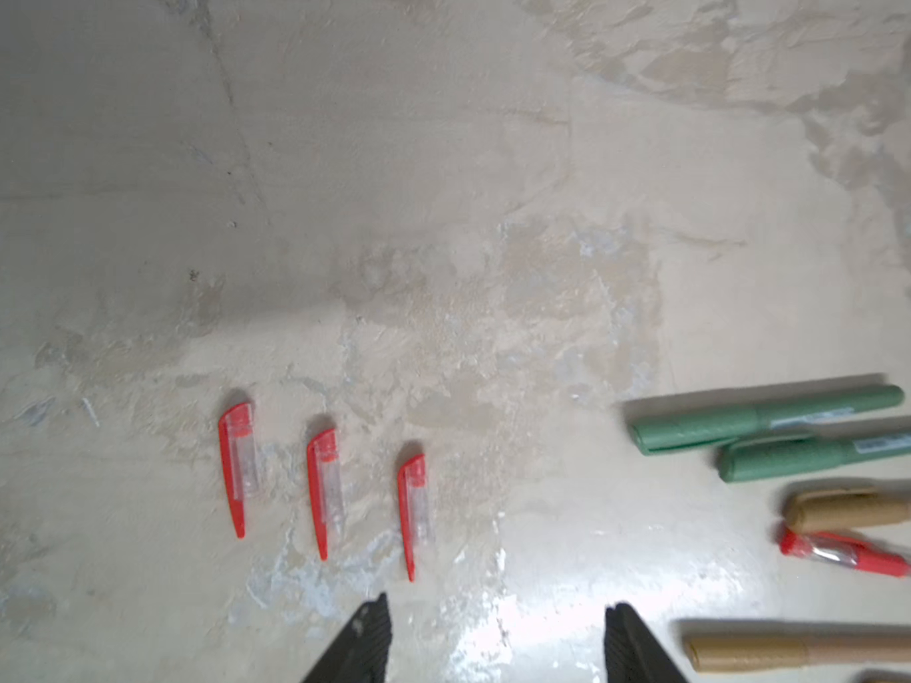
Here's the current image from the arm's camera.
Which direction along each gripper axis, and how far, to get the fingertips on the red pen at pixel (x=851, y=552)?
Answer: Right: 17 cm, down: 8 cm and forward: 9 cm
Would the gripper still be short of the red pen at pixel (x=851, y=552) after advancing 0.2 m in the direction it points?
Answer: No
